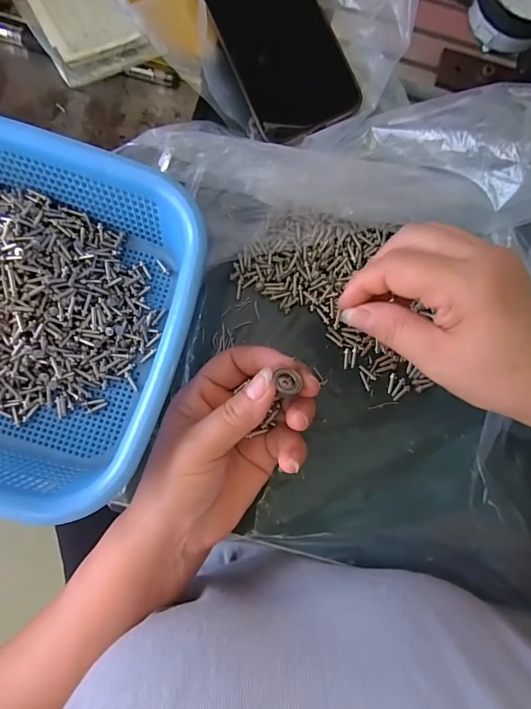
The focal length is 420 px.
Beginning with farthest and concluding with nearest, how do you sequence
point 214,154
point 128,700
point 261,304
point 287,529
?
point 261,304, point 287,529, point 214,154, point 128,700

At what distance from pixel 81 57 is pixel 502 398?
34.1 centimetres

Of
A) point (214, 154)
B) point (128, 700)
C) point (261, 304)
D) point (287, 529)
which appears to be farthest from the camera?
point (261, 304)

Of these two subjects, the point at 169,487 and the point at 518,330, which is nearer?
the point at 518,330

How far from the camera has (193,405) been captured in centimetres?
25.3

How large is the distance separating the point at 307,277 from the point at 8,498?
0.235m

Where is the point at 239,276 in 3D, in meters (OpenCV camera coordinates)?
(-0.020, -0.058, 0.311)

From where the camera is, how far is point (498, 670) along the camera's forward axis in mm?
192

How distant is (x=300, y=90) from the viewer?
0.312 meters

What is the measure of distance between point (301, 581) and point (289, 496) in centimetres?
5.3

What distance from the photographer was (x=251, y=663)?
0.647ft

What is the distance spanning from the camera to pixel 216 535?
0.253m

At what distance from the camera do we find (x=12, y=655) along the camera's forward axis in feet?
0.859

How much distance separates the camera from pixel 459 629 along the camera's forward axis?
210mm

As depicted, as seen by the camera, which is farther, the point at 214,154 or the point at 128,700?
the point at 214,154

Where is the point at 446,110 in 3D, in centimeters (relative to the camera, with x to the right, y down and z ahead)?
(12.2, -16.5, 29.3)

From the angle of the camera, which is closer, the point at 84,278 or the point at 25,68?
the point at 84,278

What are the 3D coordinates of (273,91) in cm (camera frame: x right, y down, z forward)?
(0.6, -19.4, 31.2)

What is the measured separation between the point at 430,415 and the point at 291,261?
153mm

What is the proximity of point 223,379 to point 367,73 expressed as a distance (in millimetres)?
252

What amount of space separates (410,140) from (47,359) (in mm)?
277

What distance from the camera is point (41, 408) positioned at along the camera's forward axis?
0.279 meters

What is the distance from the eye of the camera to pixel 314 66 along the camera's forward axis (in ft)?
1.019
